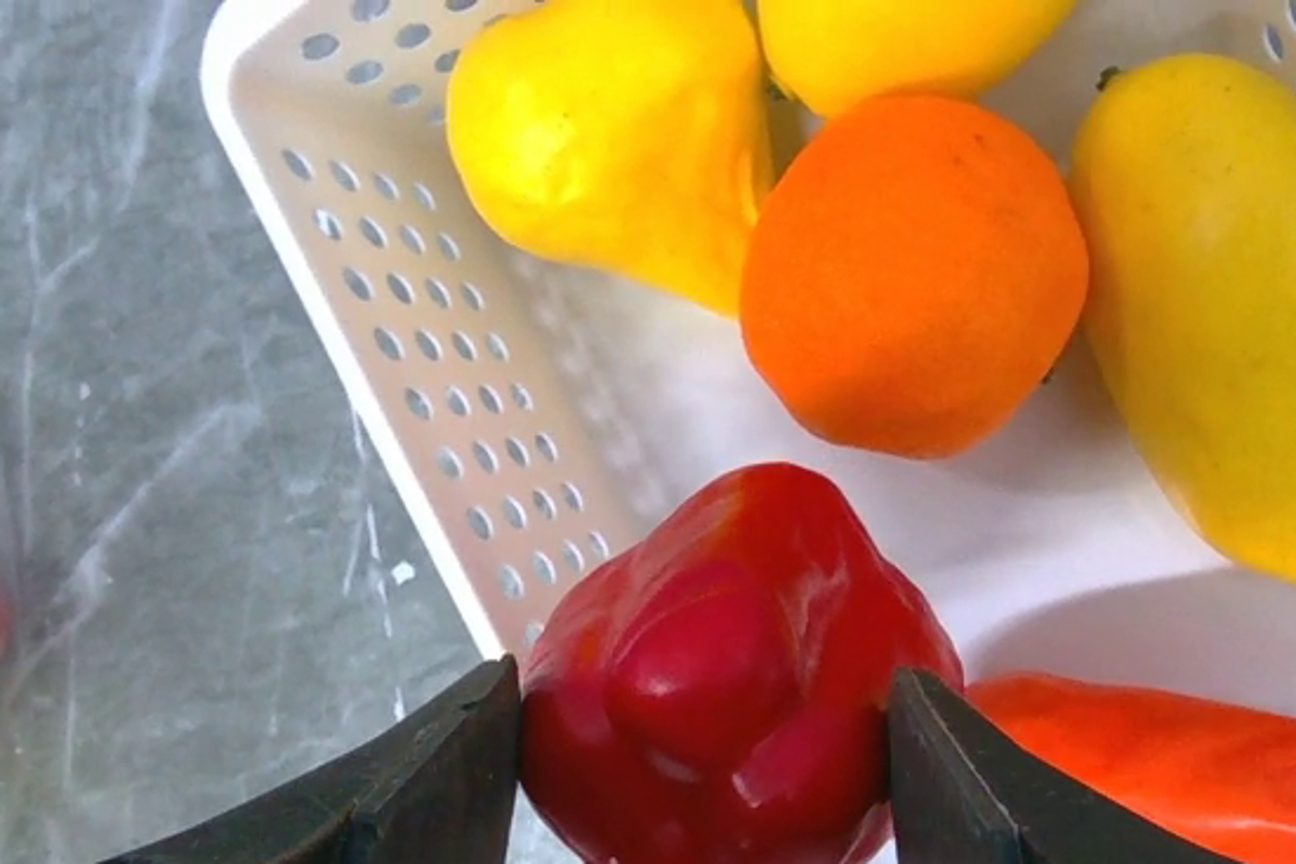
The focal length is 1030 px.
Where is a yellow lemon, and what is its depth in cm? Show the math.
Position in the image: (618, 137)
Endpoints: (453, 158), (771, 158)
Size in pixels = 771 − 453 = 318 px
Real size ≈ 7.2 cm
Distance = focal length × real size ÷ size in pixels = 1030 × 7.2 ÷ 318 = 23.3 cm
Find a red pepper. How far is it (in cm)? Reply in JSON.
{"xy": [726, 683], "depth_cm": 12.6}
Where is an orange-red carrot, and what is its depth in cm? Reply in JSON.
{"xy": [1292, 780], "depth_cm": 19.6}
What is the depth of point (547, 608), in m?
0.238
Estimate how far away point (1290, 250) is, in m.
0.190
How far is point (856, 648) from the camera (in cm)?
14.4
